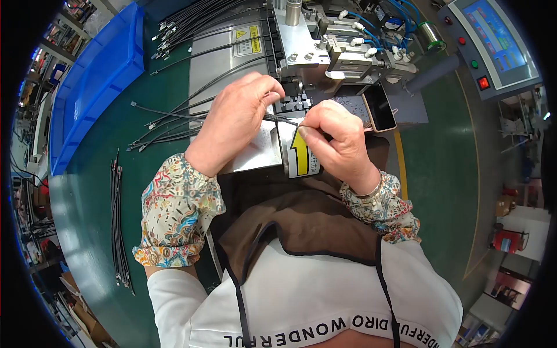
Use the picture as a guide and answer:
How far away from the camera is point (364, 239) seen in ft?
0.68

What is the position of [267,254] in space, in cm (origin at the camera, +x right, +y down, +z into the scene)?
(-2.1, 10.5, 20.4)

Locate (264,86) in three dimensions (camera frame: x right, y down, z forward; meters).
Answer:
(-0.022, -0.093, 0.183)

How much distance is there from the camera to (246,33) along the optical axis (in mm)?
269

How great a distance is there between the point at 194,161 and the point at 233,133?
0.178 feet

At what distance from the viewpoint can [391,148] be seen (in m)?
1.16

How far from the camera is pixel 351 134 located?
7.24 inches

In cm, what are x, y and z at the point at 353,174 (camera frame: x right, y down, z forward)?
(8.6, 0.6, 20.8)

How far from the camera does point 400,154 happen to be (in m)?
1.14

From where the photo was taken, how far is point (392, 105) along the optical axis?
41.3 centimetres

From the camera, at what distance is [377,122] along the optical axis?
2.171 feet

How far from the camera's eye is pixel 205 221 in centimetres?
27.3

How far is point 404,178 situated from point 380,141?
2.806ft

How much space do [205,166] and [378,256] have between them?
229 millimetres

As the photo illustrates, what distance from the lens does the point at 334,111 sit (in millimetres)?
193
